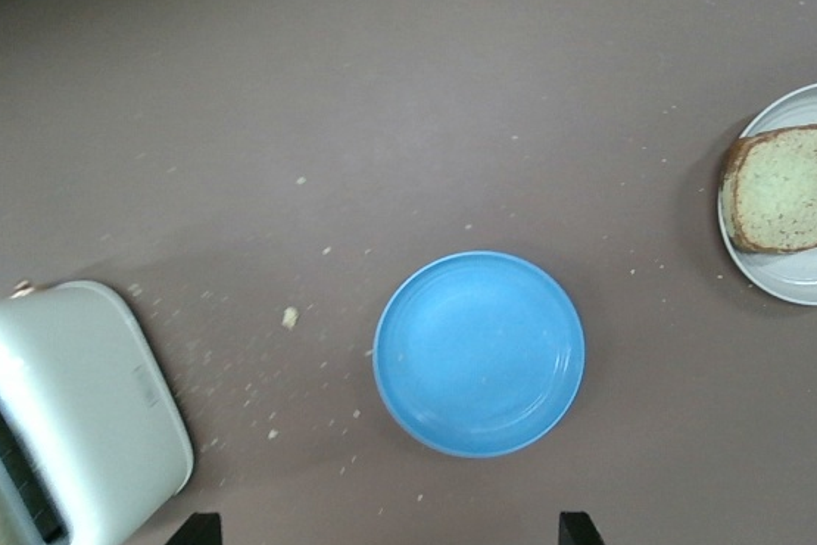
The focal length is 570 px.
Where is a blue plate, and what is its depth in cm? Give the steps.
Location: (477, 338)
Edges: (374, 354), (585, 354)
Apparent size = 585 - 374 = 211 px
Real size: about 19.9 cm
Depth = focal length * real size / apparent size = 570 * 19.9 / 211 = 53.8 cm
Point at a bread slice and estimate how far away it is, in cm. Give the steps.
Location: (795, 183)
Edges: (794, 127), (808, 248)
Apparent size = sqrt((808 - 794)^2 + (248 - 127)^2) = 122 px
Real size: about 10.7 cm
Depth = focal length * real size / apparent size = 570 * 10.7 / 122 = 50.0 cm
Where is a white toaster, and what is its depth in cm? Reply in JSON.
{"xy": [62, 398], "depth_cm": 42.6}
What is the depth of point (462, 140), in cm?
52.9
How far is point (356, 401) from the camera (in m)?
0.570
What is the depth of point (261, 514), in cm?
59.1
